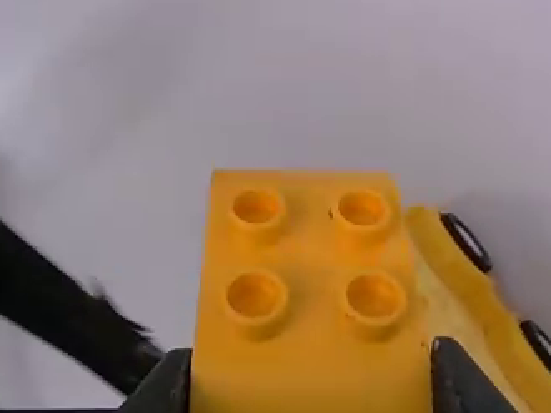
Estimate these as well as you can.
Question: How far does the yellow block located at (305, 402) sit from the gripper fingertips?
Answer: 0.013 meters

